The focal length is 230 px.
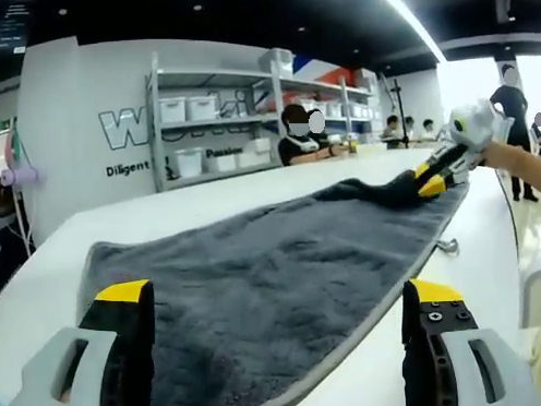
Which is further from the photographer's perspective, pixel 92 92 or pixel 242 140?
pixel 242 140

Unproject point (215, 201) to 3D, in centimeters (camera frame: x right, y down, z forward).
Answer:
(-15.9, -0.3, 65.6)

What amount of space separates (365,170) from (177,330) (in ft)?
2.799

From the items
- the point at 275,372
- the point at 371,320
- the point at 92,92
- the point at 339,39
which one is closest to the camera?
the point at 275,372

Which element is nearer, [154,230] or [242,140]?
[154,230]

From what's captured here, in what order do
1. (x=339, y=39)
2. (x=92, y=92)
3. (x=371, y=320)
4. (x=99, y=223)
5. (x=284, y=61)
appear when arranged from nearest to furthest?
1. (x=371, y=320)
2. (x=99, y=223)
3. (x=92, y=92)
4. (x=284, y=61)
5. (x=339, y=39)

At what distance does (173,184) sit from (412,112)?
596.4 cm

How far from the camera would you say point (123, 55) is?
6.459ft

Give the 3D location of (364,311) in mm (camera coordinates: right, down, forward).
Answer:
(69, 82, 148)

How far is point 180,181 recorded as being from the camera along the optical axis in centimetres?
213.3

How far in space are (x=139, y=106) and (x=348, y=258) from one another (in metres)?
2.852

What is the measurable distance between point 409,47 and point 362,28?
1559mm

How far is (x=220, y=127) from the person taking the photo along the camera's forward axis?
2.927 m

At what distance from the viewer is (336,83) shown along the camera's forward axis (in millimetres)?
4334

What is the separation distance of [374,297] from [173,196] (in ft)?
2.709

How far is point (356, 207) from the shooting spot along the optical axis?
1.293 feet

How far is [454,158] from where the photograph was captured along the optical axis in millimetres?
291

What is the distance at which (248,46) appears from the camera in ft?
9.929

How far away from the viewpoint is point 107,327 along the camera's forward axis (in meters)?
0.069

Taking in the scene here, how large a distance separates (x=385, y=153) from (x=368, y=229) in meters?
1.346

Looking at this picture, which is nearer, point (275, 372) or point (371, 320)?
point (275, 372)

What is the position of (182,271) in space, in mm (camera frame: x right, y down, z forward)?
(-101, 80, 245)

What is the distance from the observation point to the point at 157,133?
1.862 m
